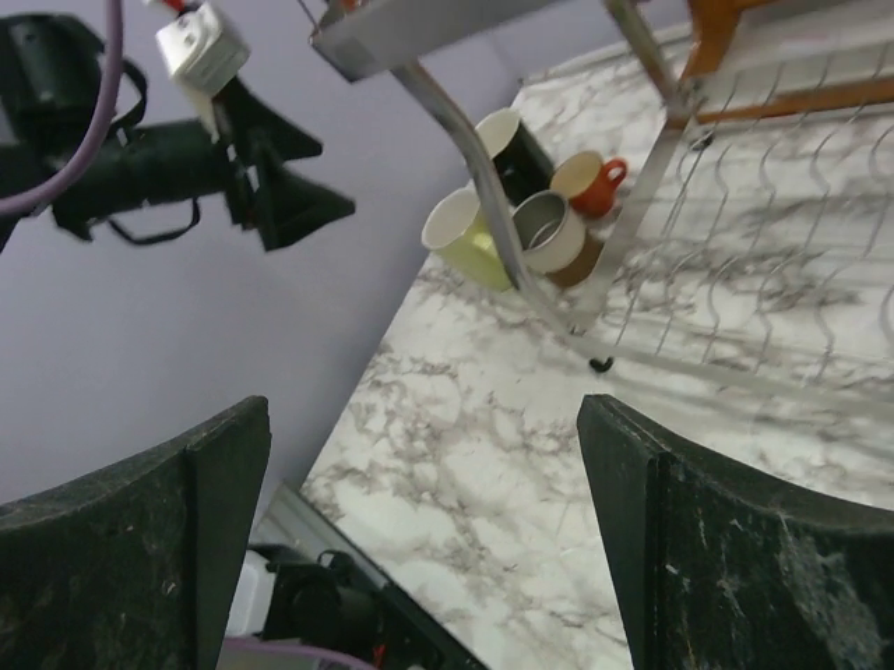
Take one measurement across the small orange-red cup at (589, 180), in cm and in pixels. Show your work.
True size ≈ 7.0 cm
Opposite edges: (558, 167), (615, 192)
Size in pixels = √((615 - 558)² + (192 - 167)²) = 62 px
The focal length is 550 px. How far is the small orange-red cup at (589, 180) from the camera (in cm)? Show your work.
Distance = focal length × true size / size in pixels = 550 × 7.0 / 62 = 62.1 cm
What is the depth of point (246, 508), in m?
0.130
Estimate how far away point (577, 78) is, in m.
0.783
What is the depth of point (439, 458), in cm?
60.6
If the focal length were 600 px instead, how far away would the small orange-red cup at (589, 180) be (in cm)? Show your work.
Distance = focal length × true size / size in pixels = 600 × 7.0 / 62 = 67.7 cm
